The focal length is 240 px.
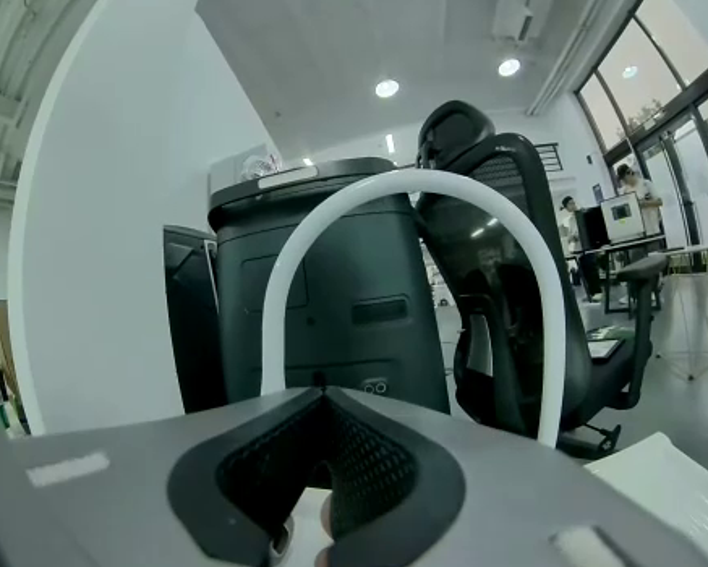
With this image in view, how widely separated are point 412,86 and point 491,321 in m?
6.203

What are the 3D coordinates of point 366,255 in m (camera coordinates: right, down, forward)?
(0.028, -0.061, 0.530)

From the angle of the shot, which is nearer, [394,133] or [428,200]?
[428,200]

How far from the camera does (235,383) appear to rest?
55.0cm

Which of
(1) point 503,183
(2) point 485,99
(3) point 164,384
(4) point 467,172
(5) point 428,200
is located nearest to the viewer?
(3) point 164,384

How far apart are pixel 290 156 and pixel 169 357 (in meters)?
6.988

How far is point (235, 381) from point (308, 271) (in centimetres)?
33.5

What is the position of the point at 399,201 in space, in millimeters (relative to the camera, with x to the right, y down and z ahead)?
(108, -191, 559)

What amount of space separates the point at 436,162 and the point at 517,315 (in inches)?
17.49

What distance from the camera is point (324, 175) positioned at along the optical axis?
18.67 inches

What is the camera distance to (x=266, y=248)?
1.767 feet

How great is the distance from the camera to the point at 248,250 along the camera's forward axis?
0.546 m

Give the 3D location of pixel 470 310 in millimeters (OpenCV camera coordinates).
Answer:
(319, 74, 648)

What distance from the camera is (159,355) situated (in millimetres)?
344

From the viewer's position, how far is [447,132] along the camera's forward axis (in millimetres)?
584

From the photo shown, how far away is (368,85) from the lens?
4540mm

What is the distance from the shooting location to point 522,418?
486 millimetres

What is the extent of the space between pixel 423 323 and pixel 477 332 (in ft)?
0.672

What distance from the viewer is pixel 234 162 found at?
166.6 centimetres

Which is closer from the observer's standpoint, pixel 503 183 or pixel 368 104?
pixel 503 183

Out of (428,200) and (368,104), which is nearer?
(428,200)

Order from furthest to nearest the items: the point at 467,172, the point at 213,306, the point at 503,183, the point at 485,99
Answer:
the point at 485,99, the point at 213,306, the point at 467,172, the point at 503,183

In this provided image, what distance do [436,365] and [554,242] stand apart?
1.176ft
